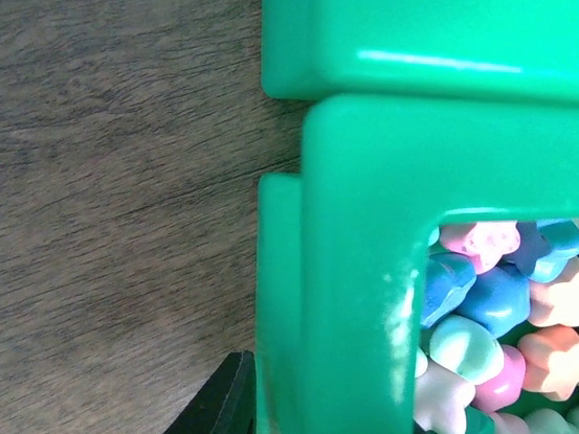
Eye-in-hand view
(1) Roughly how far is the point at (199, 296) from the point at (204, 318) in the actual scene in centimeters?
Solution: 0.7
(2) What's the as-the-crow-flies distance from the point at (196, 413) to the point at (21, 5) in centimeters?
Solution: 9.4
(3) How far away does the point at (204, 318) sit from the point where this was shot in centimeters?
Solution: 11.2
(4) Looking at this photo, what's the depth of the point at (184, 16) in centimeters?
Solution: 10.0
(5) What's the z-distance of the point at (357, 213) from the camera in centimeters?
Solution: 5.3
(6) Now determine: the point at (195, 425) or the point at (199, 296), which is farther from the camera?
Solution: point at (199, 296)
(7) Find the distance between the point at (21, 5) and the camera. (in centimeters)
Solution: 9.1
